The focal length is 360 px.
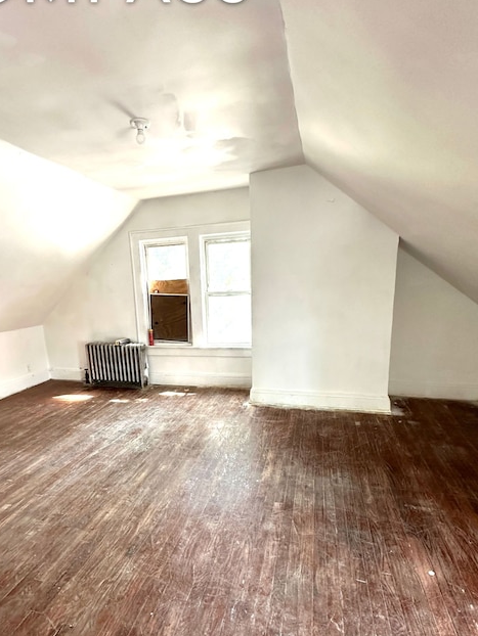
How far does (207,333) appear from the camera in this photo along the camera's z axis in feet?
15.5

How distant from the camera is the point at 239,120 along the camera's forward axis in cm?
255

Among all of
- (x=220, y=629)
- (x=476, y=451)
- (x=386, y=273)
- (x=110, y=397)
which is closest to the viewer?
(x=220, y=629)

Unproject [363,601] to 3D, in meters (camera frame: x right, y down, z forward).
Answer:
(0.54, 1.24, 1.51)

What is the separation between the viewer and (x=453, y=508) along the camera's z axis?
2.19m

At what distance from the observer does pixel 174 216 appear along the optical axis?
4662mm

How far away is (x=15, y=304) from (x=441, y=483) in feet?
15.0

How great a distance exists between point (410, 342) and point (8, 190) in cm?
419

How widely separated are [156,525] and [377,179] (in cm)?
254

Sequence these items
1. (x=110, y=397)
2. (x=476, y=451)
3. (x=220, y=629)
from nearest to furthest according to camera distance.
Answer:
1. (x=220, y=629)
2. (x=476, y=451)
3. (x=110, y=397)

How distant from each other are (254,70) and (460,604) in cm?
264

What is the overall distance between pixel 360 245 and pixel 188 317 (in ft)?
7.27

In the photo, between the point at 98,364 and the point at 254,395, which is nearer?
the point at 254,395

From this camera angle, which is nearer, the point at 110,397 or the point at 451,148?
the point at 451,148

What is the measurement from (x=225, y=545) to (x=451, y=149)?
6.78ft

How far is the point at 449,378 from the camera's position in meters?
4.18

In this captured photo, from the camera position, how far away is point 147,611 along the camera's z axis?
1404mm

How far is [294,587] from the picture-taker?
5.15ft

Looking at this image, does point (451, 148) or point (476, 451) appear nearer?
point (451, 148)

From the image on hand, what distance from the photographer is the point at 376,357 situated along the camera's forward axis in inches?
147

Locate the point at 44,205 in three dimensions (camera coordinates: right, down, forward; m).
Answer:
(-1.78, -1.01, 3.27)

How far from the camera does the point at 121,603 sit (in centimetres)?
144

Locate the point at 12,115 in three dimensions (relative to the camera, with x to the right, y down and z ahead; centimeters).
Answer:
(-134, -118, 217)
